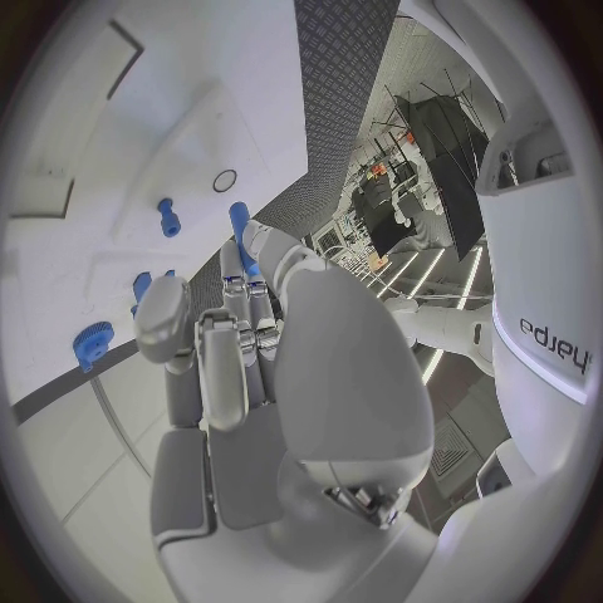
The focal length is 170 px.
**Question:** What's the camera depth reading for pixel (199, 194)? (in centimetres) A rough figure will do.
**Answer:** 11

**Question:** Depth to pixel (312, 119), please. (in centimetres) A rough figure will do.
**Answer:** 12

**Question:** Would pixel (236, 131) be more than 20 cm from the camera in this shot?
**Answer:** no

